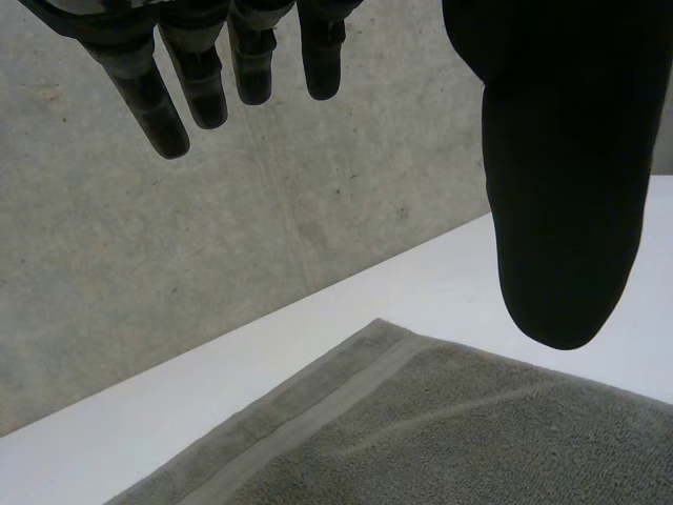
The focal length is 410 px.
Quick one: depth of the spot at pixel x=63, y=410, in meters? 0.597 m
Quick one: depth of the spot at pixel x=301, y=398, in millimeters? 434 mm
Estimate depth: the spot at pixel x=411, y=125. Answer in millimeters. 752 mm
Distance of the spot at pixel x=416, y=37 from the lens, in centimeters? 72.5 cm
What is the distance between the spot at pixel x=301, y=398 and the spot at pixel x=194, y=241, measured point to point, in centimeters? 32.3 cm
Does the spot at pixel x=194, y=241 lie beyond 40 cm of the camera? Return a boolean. True
